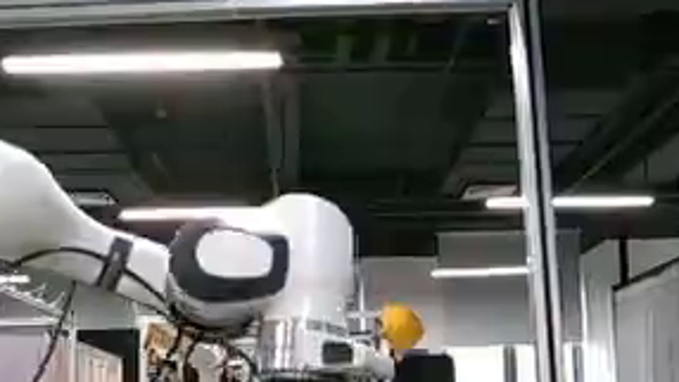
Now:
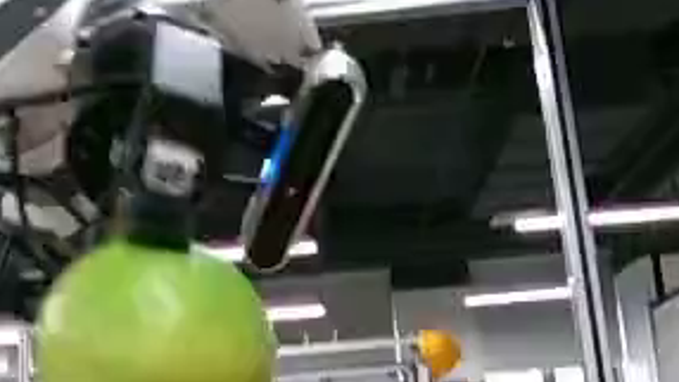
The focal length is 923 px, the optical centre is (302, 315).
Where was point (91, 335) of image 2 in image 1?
moved
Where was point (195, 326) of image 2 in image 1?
moved
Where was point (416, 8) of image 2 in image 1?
[404, 4]
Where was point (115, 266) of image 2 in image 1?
moved
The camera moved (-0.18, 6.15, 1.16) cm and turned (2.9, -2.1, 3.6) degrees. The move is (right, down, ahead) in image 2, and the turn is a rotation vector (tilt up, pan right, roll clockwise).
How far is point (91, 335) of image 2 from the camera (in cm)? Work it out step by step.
In image 1: it moved, so can't triangulate
Estimated depth ≈ 33.1 cm
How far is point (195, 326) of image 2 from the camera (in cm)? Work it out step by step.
In image 1: it moved, so can't triangulate
Estimated depth ≈ 33.4 cm
